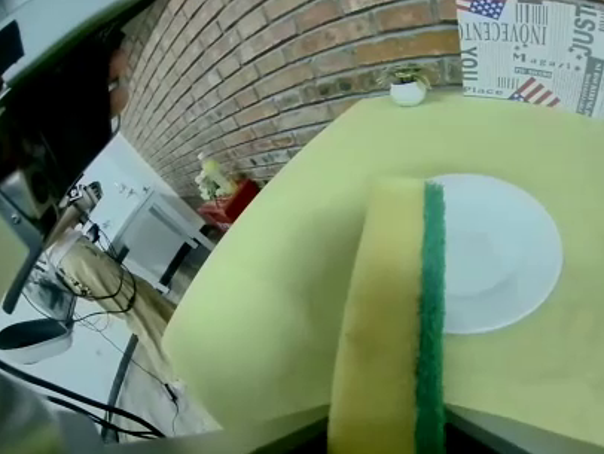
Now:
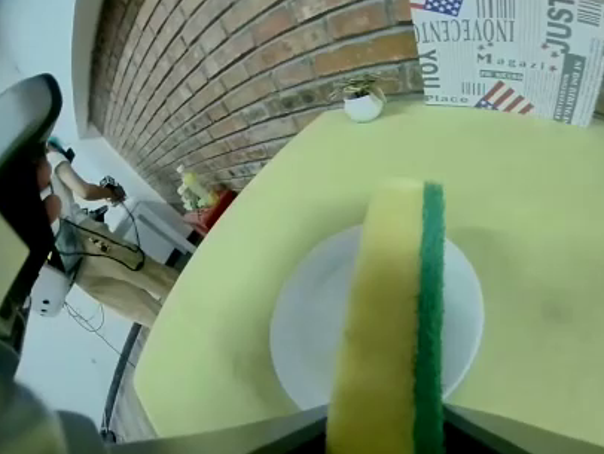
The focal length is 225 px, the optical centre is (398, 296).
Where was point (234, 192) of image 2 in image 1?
[253, 182]
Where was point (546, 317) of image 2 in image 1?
[600, 248]
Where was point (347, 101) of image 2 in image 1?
[393, 87]
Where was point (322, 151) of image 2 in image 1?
[371, 128]
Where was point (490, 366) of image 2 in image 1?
[567, 281]
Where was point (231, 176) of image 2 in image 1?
[253, 165]
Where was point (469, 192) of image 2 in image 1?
[520, 161]
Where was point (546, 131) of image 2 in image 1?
[568, 124]
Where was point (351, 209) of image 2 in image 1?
[418, 170]
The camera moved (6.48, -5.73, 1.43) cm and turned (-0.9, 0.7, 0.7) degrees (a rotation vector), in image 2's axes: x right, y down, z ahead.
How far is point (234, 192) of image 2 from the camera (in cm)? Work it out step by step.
In image 1: (253, 182)
Lens distortion: too large to triangulate
Depth by eye ≈ 83.4 cm
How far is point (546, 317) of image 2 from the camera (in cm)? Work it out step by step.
In image 1: (600, 248)
Lens distortion: too large to triangulate
Depth by eye ≈ 13.3 cm
